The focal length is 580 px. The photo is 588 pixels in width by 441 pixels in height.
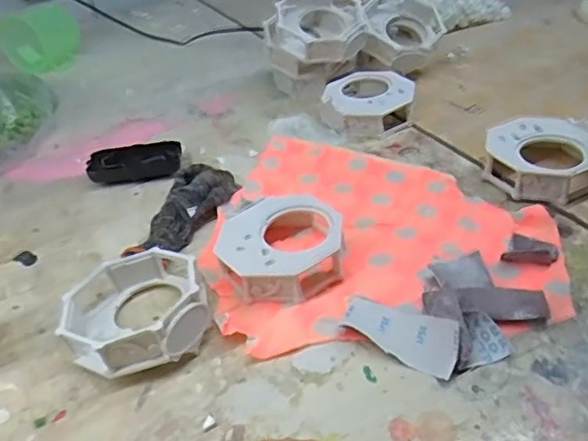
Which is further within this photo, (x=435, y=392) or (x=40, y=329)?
(x=40, y=329)

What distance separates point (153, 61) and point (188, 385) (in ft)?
2.190

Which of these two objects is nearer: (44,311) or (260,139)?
(44,311)

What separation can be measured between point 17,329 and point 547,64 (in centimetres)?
75.6

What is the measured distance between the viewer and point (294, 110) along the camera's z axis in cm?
80.0

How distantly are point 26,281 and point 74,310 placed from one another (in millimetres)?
107

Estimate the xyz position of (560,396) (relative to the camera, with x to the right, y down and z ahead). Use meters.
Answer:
(0.193, 0.128, 0.419)

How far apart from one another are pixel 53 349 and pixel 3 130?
355 mm

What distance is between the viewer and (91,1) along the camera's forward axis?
44.83 inches

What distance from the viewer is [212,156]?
724 millimetres

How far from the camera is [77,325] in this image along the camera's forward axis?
0.488 metres

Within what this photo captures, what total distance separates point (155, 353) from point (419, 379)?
20.5 centimetres

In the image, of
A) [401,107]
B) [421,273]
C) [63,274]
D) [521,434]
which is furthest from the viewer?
[401,107]

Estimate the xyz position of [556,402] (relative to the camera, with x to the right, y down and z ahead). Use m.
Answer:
(0.188, 0.130, 0.415)

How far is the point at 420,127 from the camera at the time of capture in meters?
0.732

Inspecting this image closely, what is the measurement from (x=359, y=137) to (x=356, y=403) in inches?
15.35

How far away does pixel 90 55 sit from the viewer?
1.026 metres

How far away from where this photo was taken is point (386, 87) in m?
0.759

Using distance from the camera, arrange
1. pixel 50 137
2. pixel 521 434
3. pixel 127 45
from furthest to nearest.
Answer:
pixel 127 45 > pixel 50 137 > pixel 521 434

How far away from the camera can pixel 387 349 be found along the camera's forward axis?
1.515 ft

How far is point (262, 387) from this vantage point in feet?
1.463

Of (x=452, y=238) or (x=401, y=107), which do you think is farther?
(x=401, y=107)

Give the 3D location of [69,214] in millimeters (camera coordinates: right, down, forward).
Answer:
(-255, -7, 659)
